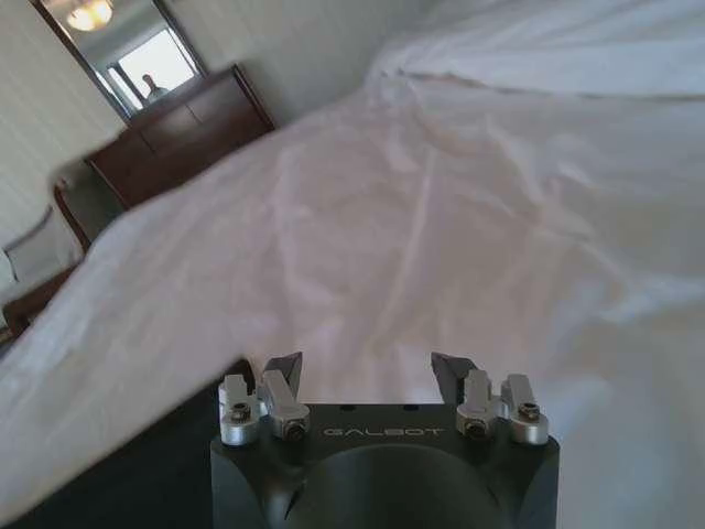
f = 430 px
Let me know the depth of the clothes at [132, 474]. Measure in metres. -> About 0.359 metres.
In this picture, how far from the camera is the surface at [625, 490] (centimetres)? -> About 17.9 centimetres.
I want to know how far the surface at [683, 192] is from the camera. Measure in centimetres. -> About 29.7 centimetres.
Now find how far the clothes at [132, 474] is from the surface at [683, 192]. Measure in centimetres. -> About 47.5 centimetres.
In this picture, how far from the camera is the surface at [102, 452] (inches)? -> About 16.0 inches.
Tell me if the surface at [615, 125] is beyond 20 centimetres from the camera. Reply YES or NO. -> YES.
